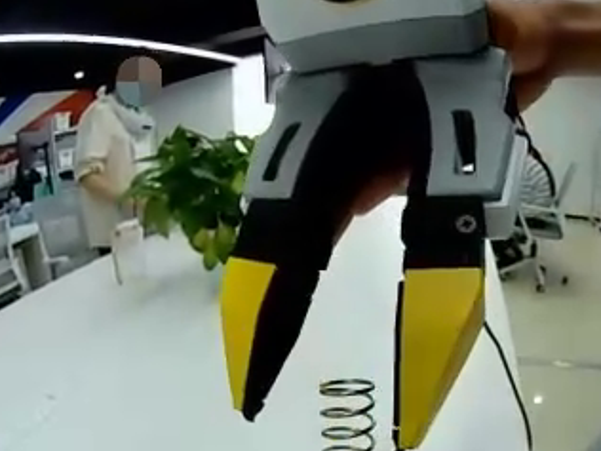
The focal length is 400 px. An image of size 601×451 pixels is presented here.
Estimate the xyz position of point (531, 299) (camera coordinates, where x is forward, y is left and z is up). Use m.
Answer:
(2.377, -1.569, -0.450)

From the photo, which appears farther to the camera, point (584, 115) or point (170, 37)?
point (170, 37)

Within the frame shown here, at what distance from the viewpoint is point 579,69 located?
178 millimetres

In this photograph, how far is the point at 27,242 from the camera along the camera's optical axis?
107.03 inches

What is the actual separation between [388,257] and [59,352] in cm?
73.2

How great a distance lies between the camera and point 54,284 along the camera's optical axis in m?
1.030

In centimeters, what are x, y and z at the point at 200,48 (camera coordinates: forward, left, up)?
(565.9, 157.3, 277.5)

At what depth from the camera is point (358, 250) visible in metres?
1.013

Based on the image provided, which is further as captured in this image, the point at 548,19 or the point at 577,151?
the point at 577,151

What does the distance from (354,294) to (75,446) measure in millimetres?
533

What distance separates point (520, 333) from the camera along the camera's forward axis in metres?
1.963

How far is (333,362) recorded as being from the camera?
0.497 m

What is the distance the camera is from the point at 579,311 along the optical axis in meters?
2.131

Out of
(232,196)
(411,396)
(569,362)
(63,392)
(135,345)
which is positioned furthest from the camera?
(569,362)

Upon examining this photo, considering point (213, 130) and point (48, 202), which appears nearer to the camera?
point (48, 202)

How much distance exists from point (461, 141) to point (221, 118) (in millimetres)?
6551

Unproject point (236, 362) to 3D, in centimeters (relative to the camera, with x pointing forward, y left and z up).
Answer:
(11.4, 2.0, -4.0)

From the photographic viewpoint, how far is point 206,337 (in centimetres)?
60.3

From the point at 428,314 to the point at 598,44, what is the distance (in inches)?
7.61

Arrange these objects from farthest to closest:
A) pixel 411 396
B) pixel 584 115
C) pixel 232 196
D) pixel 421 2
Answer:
pixel 584 115 → pixel 232 196 → pixel 421 2 → pixel 411 396

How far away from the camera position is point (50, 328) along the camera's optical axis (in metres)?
0.714

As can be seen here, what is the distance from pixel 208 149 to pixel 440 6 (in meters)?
0.696
